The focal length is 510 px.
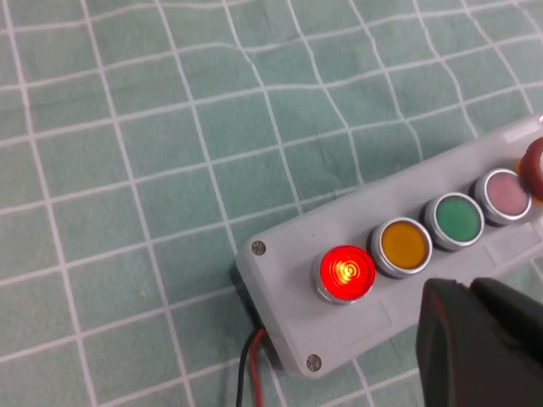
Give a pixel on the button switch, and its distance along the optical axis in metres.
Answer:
(347, 272), 0.221 metres

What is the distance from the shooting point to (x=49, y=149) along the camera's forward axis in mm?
296

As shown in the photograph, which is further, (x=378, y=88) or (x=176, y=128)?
(x=378, y=88)

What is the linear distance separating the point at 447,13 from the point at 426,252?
0.224 meters

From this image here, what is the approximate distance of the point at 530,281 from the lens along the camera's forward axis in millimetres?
324

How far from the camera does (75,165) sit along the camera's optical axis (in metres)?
0.296

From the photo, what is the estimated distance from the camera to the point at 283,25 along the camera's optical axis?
0.351m

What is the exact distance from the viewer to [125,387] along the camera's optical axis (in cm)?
26.5

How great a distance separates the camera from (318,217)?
9.56 inches

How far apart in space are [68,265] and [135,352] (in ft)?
0.194

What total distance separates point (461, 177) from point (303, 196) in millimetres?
92

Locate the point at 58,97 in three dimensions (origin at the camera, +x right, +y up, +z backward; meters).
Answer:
(-0.123, 0.067, -0.308)

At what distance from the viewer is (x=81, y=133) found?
0.993 feet

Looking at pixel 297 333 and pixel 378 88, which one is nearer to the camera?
pixel 297 333

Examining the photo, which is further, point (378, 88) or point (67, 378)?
point (378, 88)

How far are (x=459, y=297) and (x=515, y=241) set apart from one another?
17.6cm

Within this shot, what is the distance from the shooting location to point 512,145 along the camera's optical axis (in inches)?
10.84

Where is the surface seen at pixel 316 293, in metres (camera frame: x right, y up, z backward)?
(0.022, -0.038, -0.231)
